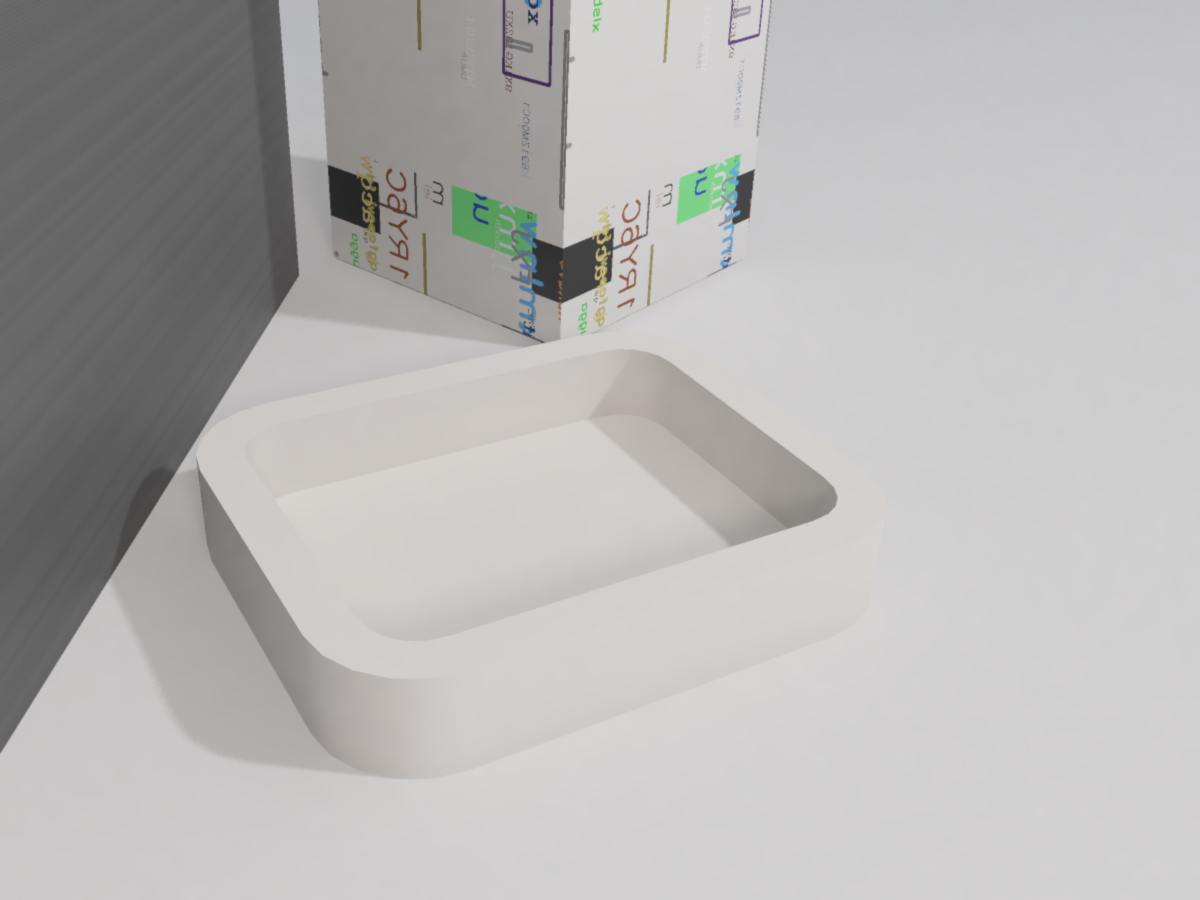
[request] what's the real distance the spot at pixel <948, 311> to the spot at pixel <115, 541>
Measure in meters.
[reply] Roughly 0.188 m
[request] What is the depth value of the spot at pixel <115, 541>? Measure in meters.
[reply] Roughly 0.208 m
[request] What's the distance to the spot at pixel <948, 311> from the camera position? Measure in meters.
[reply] Roughly 0.307 m
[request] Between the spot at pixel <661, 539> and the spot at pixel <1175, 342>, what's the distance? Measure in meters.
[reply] Roughly 0.147 m
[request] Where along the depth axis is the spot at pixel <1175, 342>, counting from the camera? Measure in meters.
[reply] Roughly 0.298 m
